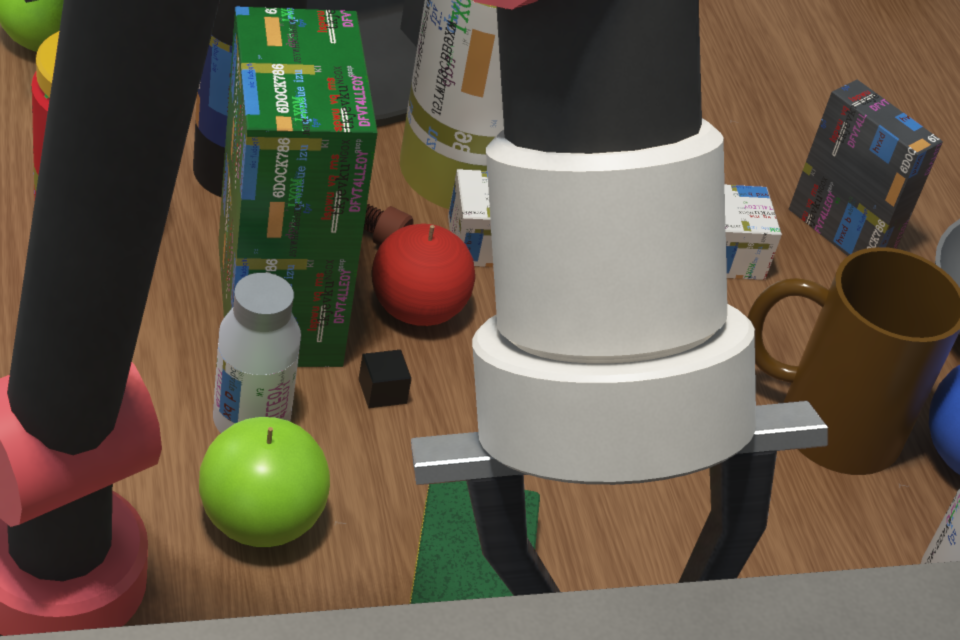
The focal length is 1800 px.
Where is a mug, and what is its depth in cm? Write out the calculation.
Pixel: (864, 358)
Edges: (753, 303), (930, 390)
Span in pixels = sqrt((930 - 753)**2 + (390 - 303)**2) = 197 px
True span ~ 10.7 cm
Distance = focal length * true span / span in pixels = 1800 * 10.7 / 197 = 97.8 cm
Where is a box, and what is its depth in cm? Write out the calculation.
Pixel: (863, 171)
Edges: (810, 149), (918, 195)
Span in pixels = sqrt((918 - 810)**2 + (195 - 149)**2) = 117 px
True span ~ 7.5 cm
Distance = focal length * true span / span in pixels = 1800 * 7.5 / 117 = 115.4 cm
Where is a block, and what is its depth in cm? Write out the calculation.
Pixel: (384, 378)
Edges: (381, 352), (388, 405)
Span in pixels = sqrt((388 - 381)**2 + (405 - 352)**2) = 53 px
True span ~ 3.0 cm
Distance = focal length * true span / span in pixels = 1800 * 3.0 / 53 = 101.9 cm
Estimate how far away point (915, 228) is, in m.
1.191
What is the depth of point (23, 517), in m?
0.783
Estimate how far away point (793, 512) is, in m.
0.997
